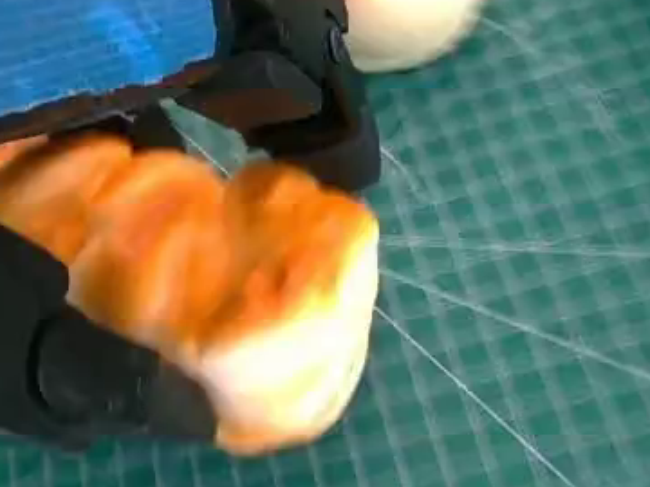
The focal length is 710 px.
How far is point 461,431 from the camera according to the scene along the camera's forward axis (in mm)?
174

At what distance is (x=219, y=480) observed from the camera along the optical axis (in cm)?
17.3

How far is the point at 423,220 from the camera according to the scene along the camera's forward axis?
19.7 centimetres

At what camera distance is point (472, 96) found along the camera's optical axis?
21.0 cm

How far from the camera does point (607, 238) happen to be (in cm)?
19.0

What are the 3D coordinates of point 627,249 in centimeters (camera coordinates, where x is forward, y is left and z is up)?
(18.8, -7.5, -0.2)

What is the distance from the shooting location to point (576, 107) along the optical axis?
206 millimetres

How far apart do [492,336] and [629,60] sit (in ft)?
0.295

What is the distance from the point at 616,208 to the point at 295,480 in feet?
0.353

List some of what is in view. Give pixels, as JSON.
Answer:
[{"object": "loaf", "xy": [199, 273]}]

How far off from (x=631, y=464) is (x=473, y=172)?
8.2cm

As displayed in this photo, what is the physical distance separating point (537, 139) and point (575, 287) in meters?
0.043

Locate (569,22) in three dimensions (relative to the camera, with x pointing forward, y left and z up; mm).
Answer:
(217, -70, 64)

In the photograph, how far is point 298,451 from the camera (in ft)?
0.575

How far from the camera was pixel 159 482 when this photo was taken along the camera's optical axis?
0.174 m
